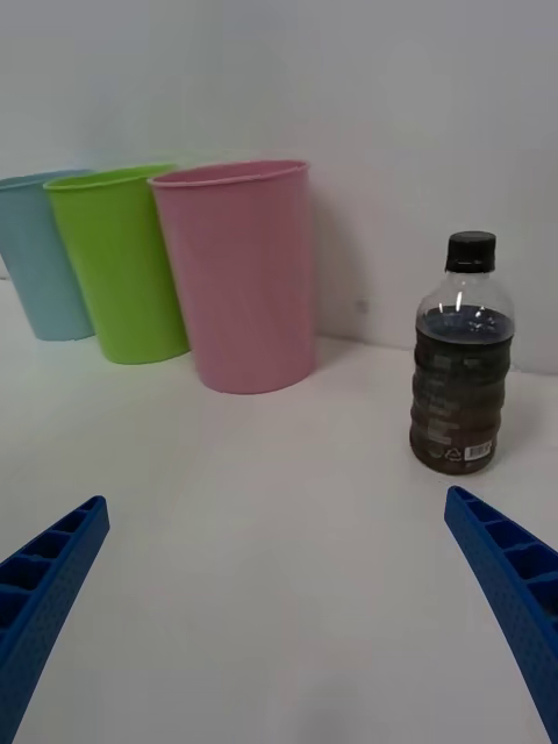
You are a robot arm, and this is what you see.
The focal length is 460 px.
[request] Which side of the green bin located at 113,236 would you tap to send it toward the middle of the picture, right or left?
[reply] left
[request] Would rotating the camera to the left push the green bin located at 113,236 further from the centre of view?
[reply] no
